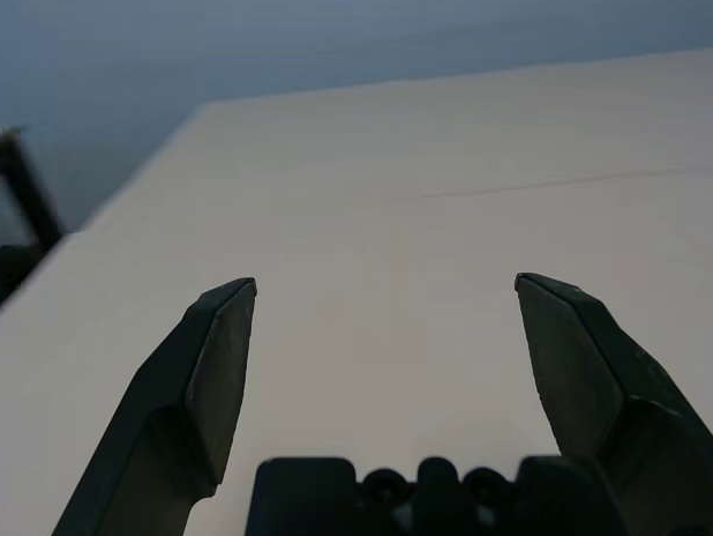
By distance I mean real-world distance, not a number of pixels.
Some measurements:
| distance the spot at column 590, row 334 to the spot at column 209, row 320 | 8 cm |
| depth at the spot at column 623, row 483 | 8 cm |
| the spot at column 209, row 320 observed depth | 9 cm |
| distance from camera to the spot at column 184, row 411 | 8 cm |
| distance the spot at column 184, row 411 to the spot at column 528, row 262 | 30 cm |
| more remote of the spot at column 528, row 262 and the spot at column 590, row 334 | the spot at column 528, row 262 |
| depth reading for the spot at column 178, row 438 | 8 cm |
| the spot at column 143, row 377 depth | 8 cm |
